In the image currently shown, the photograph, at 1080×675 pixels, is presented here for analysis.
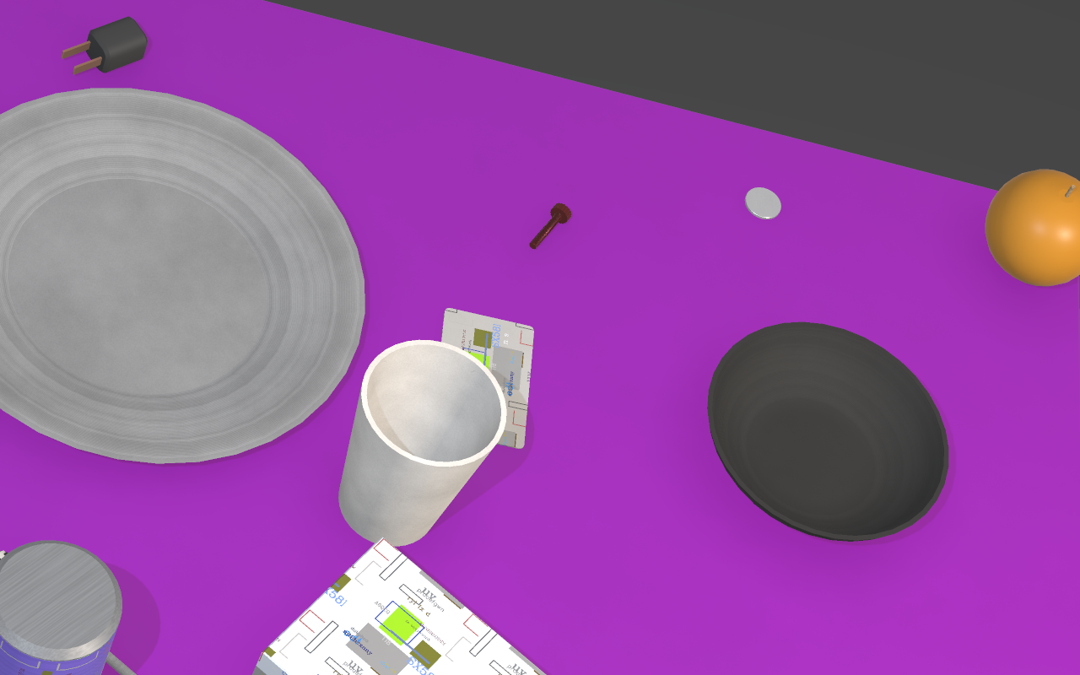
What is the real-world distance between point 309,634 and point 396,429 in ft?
0.529

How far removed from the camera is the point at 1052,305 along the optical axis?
1972mm

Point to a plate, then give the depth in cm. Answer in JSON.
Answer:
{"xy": [166, 278], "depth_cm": 179.1}

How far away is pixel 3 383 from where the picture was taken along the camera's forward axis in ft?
5.605

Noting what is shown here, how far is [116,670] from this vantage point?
1.641 metres

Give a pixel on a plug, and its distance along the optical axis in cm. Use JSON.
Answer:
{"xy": [111, 46], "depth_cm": 185.0}

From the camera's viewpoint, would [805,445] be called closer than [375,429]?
No

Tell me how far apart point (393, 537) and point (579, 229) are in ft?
0.870

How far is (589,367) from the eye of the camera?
184.5 centimetres

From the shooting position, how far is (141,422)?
5.658 ft

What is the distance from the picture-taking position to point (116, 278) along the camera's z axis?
5.846 ft

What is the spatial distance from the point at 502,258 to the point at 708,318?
0.422 ft

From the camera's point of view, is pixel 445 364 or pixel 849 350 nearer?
pixel 445 364

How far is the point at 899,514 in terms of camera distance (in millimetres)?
1824

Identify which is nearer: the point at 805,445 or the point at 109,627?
the point at 109,627

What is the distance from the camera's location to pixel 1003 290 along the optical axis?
196.8 centimetres

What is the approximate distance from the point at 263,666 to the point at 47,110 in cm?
38.4

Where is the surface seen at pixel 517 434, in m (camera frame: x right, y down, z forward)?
(-0.013, 0.055, 1.803)

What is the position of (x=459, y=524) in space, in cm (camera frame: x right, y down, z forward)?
(-4.5, 10.4, 175.9)
